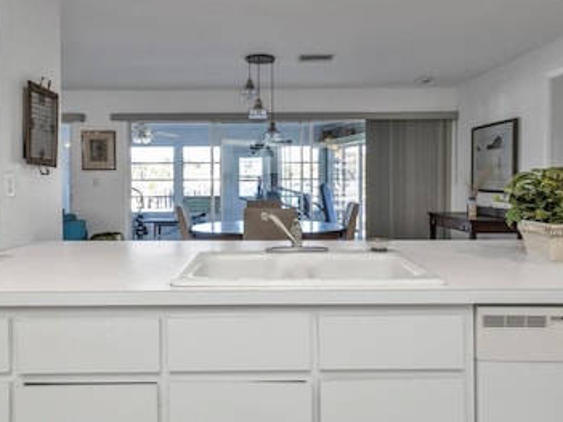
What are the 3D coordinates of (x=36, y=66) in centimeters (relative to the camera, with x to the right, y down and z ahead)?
(-114, -67, 211)

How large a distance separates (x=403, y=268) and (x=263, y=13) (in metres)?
2.12

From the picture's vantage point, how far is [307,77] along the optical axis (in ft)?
16.7

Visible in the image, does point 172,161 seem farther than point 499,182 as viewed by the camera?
Yes

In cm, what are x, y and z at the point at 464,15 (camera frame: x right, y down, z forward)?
(121, -131, 314)

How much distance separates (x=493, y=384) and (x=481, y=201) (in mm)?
4278

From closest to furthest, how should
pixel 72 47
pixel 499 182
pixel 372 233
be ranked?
pixel 72 47 → pixel 499 182 → pixel 372 233

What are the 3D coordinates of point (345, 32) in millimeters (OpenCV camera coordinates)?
(473, -1337, 3496)

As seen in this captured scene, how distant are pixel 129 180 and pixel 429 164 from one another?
3.75 meters

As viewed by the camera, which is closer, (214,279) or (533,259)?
(214,279)

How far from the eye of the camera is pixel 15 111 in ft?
6.35

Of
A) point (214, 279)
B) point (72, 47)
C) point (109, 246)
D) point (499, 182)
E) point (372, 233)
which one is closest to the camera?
point (214, 279)

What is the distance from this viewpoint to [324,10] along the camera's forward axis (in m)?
3.00

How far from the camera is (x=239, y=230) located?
388cm

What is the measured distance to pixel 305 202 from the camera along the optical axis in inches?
258

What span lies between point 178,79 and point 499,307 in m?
4.49

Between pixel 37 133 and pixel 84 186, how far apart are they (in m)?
3.96

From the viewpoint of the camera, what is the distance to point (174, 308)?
3.96ft

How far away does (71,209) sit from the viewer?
5.84m

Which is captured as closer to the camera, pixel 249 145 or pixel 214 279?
pixel 214 279

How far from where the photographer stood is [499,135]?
15.1ft

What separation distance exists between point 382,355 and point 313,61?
3.57 m

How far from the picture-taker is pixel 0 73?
182 cm
